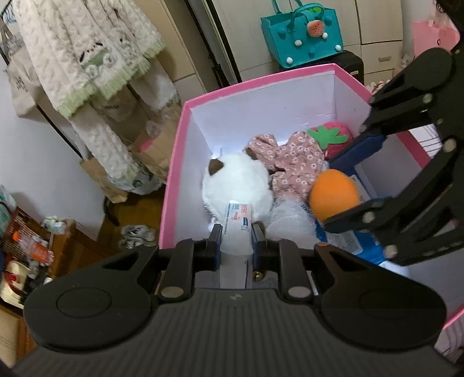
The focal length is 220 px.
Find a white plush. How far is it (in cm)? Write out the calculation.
Location: (236, 185)
Opposite edges: (202, 188), (269, 186)
Apparent span = sqrt((269 - 202)**2 + (188 - 186)**2) = 67 px
Physical span ~ 7.0 cm
Depth = focal length * physical span / apparent span = 220 * 7.0 / 67 = 23.0 cm
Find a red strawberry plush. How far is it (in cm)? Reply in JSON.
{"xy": [333, 139], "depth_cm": 25.0}
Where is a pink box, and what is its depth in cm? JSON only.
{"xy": [173, 162], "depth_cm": 19.1}
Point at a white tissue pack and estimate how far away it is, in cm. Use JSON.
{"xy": [238, 216], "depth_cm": 15.8}
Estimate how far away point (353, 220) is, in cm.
12.5
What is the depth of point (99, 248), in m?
0.73
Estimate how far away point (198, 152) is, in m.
0.27
